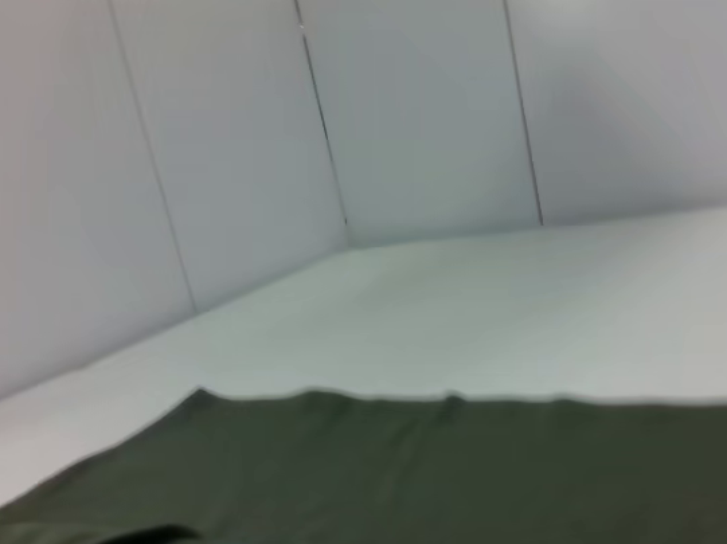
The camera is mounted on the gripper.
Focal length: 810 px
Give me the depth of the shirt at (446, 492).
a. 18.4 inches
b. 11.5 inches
a.

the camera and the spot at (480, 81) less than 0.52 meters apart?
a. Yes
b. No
b.

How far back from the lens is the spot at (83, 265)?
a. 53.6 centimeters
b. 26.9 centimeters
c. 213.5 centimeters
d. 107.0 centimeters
d.

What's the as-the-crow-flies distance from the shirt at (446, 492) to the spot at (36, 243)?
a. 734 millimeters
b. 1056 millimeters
a.

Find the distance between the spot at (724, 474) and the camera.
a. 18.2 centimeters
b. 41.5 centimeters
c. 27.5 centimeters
b.

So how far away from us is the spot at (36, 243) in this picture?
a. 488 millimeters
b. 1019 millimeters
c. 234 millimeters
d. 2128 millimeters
b.

